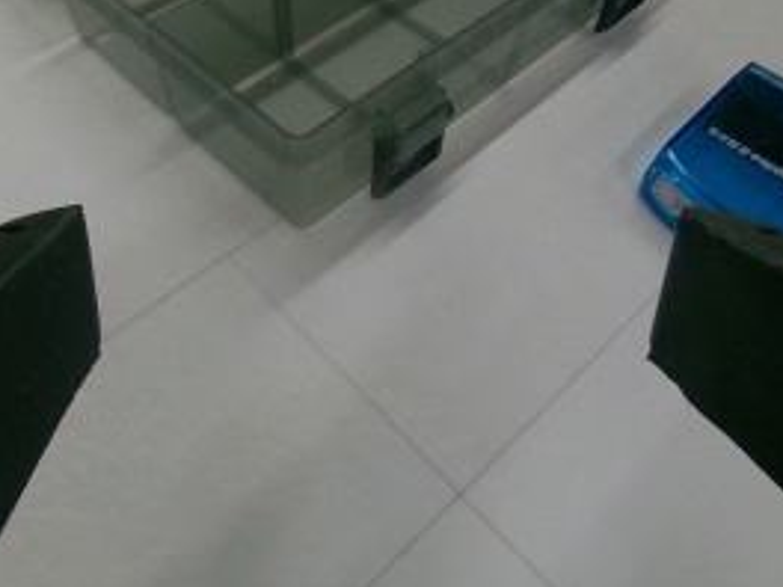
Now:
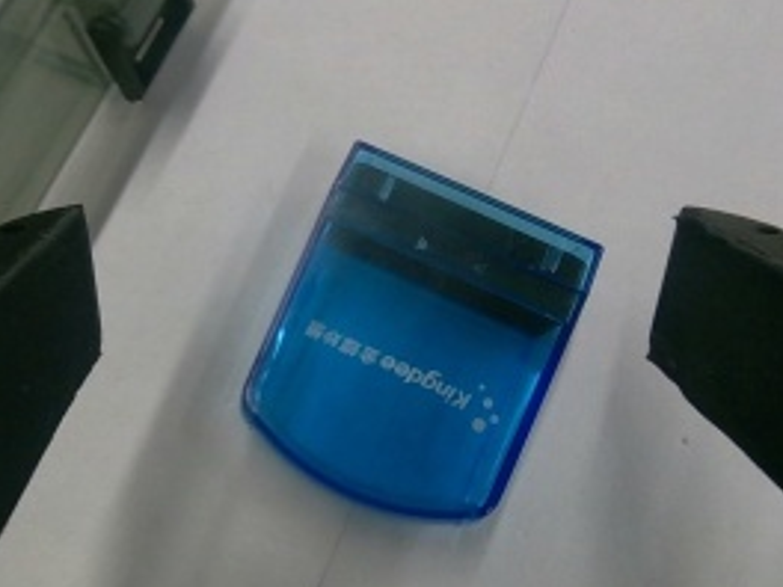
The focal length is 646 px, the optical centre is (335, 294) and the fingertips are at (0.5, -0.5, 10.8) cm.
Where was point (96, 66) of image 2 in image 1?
[595, 4]
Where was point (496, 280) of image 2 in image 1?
out of view
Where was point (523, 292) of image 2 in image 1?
out of view
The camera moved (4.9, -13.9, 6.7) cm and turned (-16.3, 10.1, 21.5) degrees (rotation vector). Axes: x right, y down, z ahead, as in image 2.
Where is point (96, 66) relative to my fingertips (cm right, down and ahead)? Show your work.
Same point in image 1: (595, 4)
Lens distortion: small
With the camera's turn undone = (595, 4) rotated by (16.3, -10.1, -21.5) degrees = (333, -307)
Parallax in y = -307 - 66 = -373 px
Pixels from centre = -307 - 294 = -601 px
Depth = (focal length * move down - pixels from centre * move ahead) / parallax = (646 * (-13.9) - (-601) * 6.7) / (-373) = (-8979.4 - (-4026.7)) / (-373) = -4952.7 / (-373) = 13.3 cm
Right of the camera = (x - centre x) * depth / focal length = (96 - 335) * 13.3 / 646 = -4.9 cm
Down from the camera = (y - centre y) * depth / focal length = (66 - 294) * 13.3 / 646 = -4.7 cm
From the fingertips = (right, down, depth) - fingertips = (-4.9, -4.7, 13.3) - (0.5, -0.5, 10.8) = (-5.4, -4.2, 2.5) cm
Between the fingers? no
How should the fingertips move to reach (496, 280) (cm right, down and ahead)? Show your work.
Same point in image 1: out of view, so can't triangulate
Estimated depth: about 11.7 cm
Right of the camera = (x - centre x) * depth / focal length = (496 - 335) * 11.7 / 646 = 2.9 cm
Down from the camera = (y - centre y) * depth / focal length = (280 - 294) * 11.7 / 646 = -0.3 cm
From the fingertips = (right, down, depth) - fingertips = (2.9, -0.3, 11.7) - (0.5, -0.5, 10.8) = (2.4, 0.2, 0.9) cm
Between the fingers? maybe
